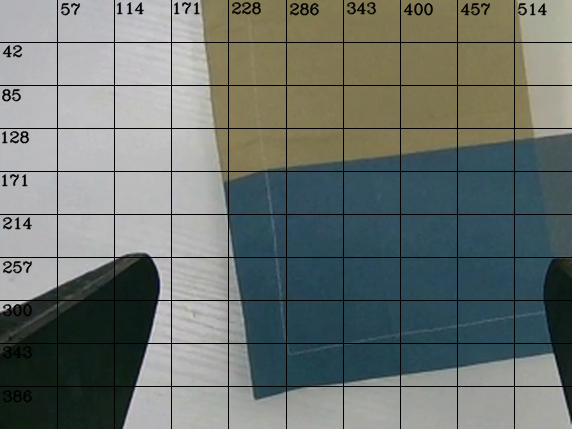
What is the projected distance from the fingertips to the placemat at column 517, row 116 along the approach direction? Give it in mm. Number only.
157
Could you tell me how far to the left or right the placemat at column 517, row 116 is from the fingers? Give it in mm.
right by 75
